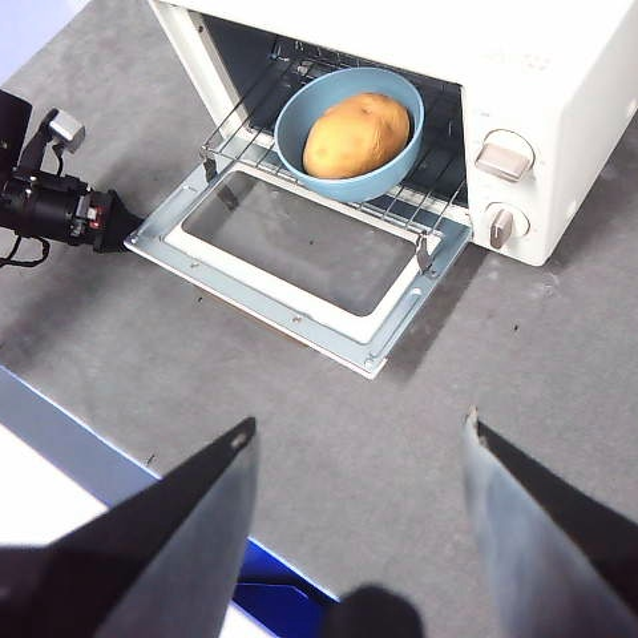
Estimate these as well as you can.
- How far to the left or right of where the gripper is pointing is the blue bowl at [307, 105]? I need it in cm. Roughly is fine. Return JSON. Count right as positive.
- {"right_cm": -4}
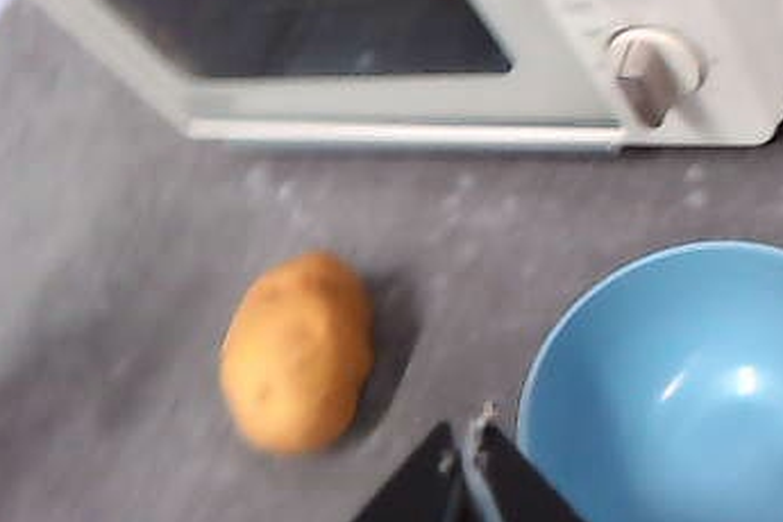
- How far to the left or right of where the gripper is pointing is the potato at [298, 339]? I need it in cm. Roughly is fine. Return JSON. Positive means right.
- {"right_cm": -7}
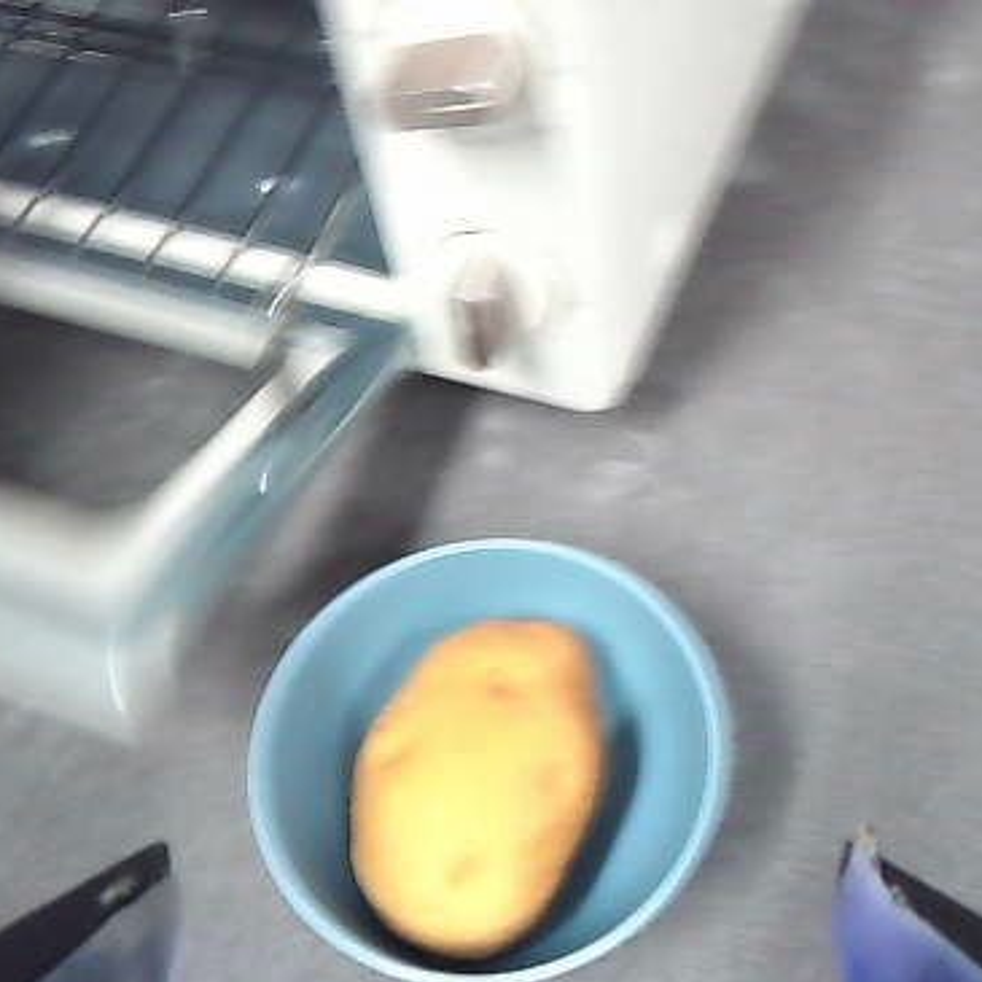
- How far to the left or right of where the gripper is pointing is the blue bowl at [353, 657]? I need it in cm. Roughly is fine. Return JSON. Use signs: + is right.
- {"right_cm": -4}
